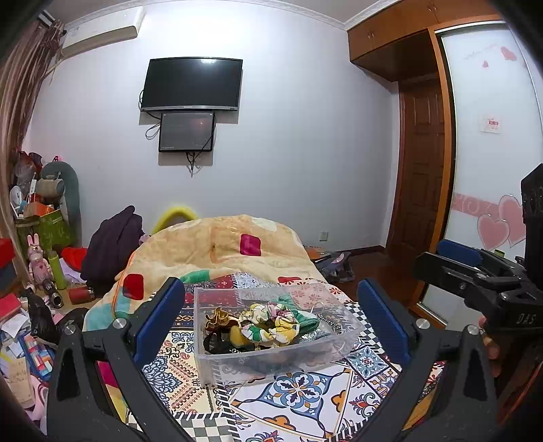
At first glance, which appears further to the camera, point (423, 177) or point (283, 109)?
point (423, 177)

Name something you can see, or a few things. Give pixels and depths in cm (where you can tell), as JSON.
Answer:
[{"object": "yellow quilt", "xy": [221, 248], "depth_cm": 75.4}, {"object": "patterned bed cover", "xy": [305, 391], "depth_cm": 22.3}, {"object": "clear plastic box", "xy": [217, 360]}, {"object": "floral yellow scrunchie", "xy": [268, 323], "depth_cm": 27.4}]

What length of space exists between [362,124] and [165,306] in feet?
7.128

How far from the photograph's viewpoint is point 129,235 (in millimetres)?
734

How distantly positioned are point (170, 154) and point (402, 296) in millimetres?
2127

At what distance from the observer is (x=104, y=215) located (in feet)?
4.153

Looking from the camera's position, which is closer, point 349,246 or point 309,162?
point 309,162

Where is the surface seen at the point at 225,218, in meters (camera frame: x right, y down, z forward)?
(-0.198, -0.004, 0.880)

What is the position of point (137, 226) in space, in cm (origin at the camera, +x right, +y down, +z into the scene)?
(-61.5, 3.1, 81.1)

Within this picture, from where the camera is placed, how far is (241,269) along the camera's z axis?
2.161ft

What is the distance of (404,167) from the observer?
188.1 centimetres

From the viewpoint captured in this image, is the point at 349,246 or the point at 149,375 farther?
the point at 349,246

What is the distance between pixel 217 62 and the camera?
1176mm

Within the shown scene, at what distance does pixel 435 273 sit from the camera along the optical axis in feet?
0.325

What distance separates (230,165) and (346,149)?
1.074m

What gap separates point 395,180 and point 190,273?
2.252m

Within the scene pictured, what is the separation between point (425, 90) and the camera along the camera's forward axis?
1386 mm

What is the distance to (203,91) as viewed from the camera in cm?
121.7
